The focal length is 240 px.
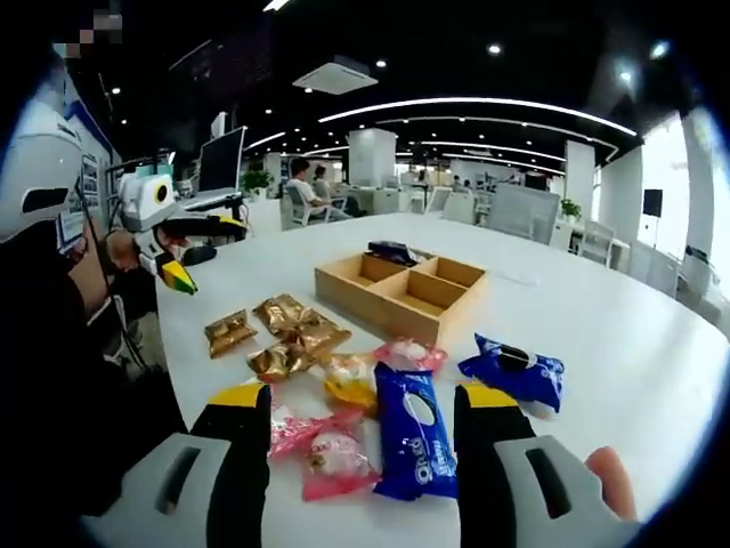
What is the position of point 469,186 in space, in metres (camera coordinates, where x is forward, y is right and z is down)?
(4.864, 2.441, -2.095)

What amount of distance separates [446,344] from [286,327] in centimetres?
19.1

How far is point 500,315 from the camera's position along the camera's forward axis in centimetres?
32.1

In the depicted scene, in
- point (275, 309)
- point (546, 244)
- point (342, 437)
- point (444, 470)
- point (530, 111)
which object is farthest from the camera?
point (530, 111)

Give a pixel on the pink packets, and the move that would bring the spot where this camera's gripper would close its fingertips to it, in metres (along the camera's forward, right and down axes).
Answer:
(322, 449), offset (-0.002, -0.038, 0.056)

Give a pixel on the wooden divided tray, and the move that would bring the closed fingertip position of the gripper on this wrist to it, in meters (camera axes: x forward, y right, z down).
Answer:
(402, 290), offset (0.231, 0.047, -0.036)

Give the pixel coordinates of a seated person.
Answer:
(309, 188)

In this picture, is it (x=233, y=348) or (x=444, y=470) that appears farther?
(x=233, y=348)

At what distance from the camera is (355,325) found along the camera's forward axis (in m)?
0.299

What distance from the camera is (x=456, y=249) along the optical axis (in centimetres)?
64.3

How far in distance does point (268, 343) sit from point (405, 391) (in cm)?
17.1

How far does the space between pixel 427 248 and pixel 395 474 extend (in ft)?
1.919

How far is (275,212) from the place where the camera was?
6.613 feet

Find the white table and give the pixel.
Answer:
[639,354]

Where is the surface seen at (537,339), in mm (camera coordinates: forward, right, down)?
(260, 242, 86)

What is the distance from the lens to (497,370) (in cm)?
18.2

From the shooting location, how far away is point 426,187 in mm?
3457

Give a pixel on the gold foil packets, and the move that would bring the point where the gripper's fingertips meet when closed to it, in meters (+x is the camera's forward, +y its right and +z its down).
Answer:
(286, 330), offset (0.137, -0.100, 0.006)

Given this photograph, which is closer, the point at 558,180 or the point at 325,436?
the point at 325,436

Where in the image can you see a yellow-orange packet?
(354,388)

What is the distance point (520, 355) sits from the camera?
0.179 meters

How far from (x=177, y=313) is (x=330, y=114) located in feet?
17.643

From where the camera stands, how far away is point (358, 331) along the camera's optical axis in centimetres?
28.8
